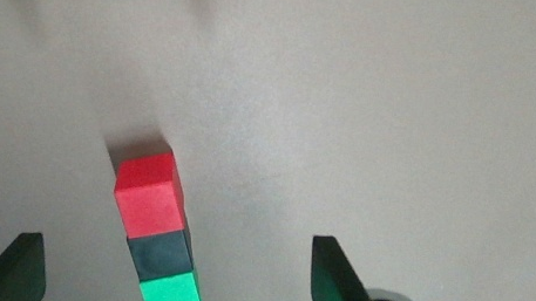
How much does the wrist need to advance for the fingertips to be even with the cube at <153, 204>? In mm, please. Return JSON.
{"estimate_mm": 65}
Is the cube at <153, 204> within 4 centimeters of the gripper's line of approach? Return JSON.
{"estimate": true}
